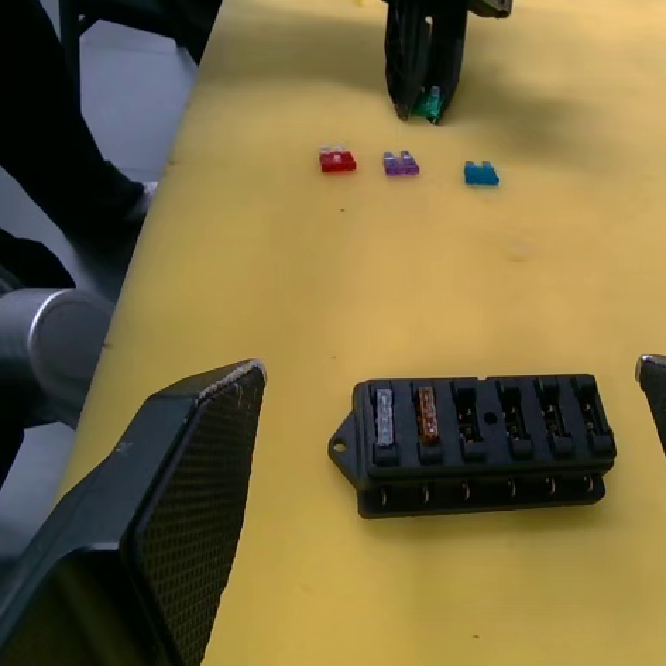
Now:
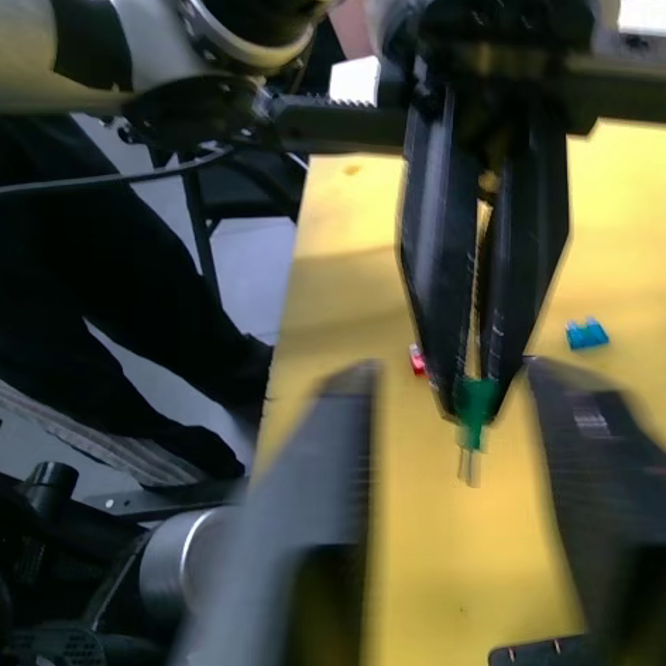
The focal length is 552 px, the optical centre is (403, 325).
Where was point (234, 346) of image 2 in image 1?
[94, 167]
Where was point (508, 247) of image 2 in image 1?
moved
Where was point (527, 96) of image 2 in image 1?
out of view
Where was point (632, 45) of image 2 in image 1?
out of view
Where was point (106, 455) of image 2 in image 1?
out of view
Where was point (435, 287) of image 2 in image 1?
moved
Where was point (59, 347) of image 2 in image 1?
out of view
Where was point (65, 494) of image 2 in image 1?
out of view
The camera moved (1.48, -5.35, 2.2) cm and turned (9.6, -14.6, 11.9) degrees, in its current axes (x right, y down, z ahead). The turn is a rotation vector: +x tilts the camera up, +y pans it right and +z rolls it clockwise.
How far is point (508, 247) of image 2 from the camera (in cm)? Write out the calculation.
Same point in image 1: it moved, so can't triangulate
Depth ≈ 10.7 cm
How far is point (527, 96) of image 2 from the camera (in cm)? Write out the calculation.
Same point in image 1: out of view, so can't triangulate
Depth ≈ 12.4 cm
